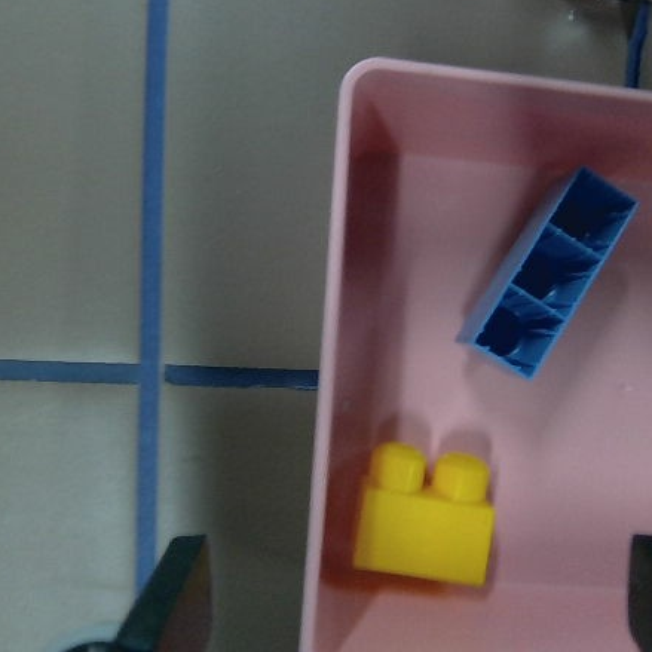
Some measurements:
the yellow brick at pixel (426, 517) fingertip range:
17 centimetres
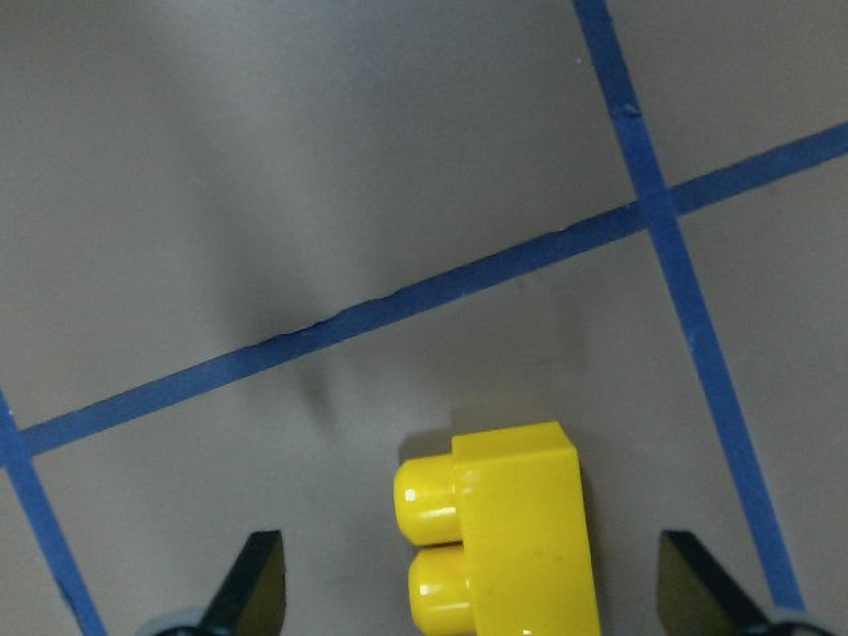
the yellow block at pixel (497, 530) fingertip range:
3 centimetres
